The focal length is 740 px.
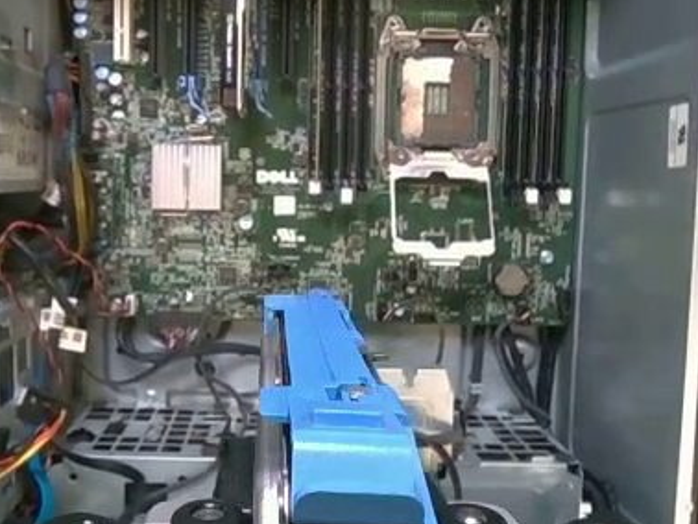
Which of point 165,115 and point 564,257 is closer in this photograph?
point 165,115

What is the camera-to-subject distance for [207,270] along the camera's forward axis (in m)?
0.469

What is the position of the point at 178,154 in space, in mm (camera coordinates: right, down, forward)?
(-108, -68, 452)

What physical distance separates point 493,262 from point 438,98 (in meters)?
0.112

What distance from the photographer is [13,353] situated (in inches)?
14.69

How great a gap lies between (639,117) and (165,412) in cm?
33.6

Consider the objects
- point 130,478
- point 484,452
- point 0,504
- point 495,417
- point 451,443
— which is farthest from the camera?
point 495,417

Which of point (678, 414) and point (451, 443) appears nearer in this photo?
point (678, 414)

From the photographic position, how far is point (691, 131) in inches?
14.19

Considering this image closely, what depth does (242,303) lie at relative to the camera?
1.554ft

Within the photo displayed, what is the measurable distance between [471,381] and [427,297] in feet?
0.240

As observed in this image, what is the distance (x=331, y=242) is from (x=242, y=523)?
0.369m

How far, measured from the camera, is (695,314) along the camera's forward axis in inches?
13.85

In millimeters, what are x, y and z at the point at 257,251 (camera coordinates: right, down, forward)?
(-60, -7, 471)

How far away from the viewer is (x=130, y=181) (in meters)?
0.457

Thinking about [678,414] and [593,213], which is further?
[593,213]

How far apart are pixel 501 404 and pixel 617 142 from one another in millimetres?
191

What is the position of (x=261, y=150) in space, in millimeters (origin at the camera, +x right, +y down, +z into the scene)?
(-56, -71, 463)

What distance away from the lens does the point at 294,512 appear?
0.329 feet

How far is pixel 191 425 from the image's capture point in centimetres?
45.5

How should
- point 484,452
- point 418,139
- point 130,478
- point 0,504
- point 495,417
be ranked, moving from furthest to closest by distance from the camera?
point 495,417
point 418,139
point 484,452
point 130,478
point 0,504

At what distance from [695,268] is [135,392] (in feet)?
1.113

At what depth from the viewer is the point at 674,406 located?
363 millimetres
